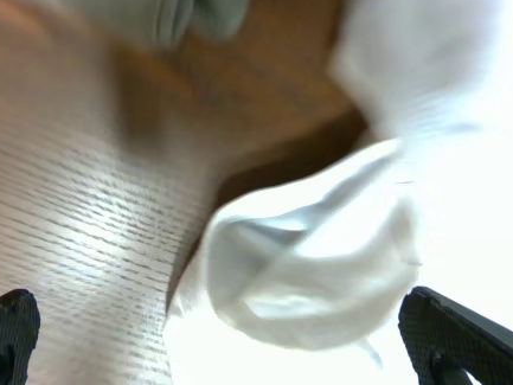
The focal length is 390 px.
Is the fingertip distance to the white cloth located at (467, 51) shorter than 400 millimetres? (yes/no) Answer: Yes
